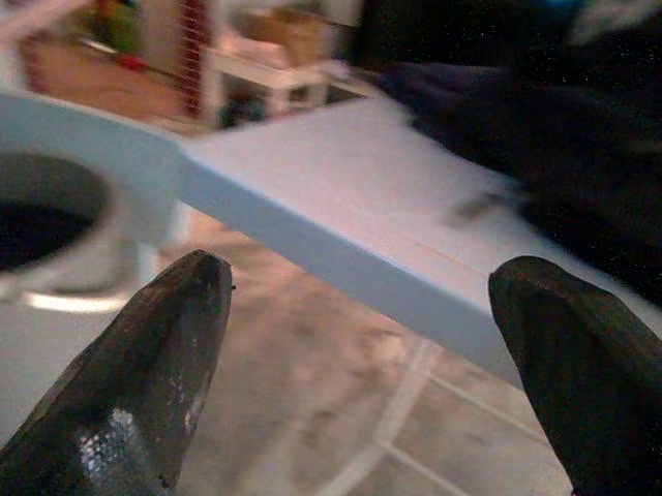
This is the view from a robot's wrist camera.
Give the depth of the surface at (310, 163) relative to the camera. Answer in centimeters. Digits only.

35.1

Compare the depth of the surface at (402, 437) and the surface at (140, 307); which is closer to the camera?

surface at (140, 307)

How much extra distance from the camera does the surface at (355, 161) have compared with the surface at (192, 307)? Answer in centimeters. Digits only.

29.7

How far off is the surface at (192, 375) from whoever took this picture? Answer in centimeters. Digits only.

7.5

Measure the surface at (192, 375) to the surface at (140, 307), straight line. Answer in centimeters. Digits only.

1.5

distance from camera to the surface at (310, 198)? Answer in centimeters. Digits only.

30.0

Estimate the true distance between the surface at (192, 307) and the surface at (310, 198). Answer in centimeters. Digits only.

22.8

